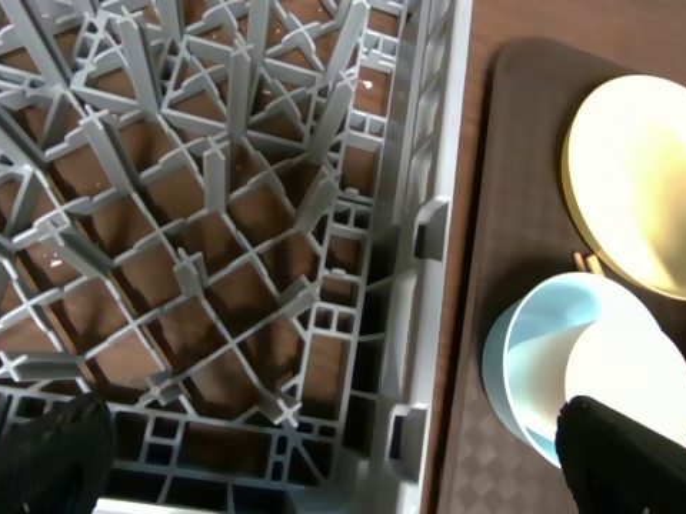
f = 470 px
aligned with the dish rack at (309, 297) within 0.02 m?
No.

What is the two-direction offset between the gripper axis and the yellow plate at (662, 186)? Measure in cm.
You'd move 27.1 cm right and 4.1 cm down.

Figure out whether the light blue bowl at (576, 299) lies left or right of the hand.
Right.

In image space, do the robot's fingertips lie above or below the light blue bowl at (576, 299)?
The robot's fingertips appear below the light blue bowl at (576, 299) in the image.

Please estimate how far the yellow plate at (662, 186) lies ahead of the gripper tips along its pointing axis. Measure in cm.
Approximately 29.3 cm.

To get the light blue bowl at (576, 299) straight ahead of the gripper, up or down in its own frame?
You'd move down.

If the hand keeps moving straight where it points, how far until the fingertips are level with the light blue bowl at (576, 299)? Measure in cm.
18.9 cm from the fingertips.

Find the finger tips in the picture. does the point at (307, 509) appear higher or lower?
In the picture, the point at (307, 509) appears lower than the finger tips.

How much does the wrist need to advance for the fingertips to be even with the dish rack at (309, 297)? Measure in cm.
12.9 cm.

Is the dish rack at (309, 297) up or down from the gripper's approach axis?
Go down.

